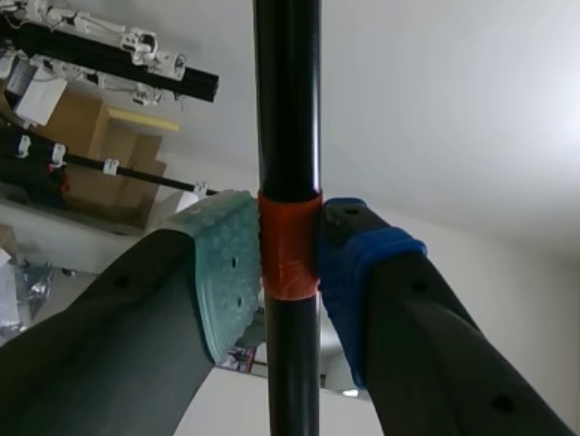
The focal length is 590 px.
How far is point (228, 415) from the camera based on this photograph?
2379 millimetres

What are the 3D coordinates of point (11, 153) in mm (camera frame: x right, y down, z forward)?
(-759, -179, 1657)

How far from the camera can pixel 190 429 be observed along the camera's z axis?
2358 millimetres

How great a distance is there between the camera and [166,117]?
7.305 ft

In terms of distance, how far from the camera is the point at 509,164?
2036 millimetres

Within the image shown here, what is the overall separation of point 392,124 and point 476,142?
294 millimetres

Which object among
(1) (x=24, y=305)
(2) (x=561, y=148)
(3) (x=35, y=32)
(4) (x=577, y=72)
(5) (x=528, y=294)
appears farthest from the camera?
(5) (x=528, y=294)

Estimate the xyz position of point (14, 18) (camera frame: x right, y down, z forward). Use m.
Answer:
(-0.754, -0.548, 1.644)

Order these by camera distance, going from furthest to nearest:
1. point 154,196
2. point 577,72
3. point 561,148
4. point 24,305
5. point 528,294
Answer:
1. point 528,294
2. point 154,196
3. point 24,305
4. point 561,148
5. point 577,72

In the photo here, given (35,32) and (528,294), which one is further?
(528,294)

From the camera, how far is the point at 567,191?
2110 millimetres

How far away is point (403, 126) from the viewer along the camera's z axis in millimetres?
1972

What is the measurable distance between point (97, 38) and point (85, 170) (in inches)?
31.58

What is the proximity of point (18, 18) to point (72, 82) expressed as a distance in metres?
0.45

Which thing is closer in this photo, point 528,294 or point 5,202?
point 5,202

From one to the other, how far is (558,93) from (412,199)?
0.95 metres

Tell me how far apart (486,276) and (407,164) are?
2.616ft

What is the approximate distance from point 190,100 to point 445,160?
0.94 metres

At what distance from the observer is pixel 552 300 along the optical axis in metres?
2.65

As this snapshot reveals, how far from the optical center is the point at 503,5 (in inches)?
53.53

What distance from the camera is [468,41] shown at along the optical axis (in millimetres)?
1507

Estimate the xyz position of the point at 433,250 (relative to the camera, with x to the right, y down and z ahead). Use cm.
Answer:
(66.5, 14.8, 266.5)

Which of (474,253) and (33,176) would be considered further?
(474,253)
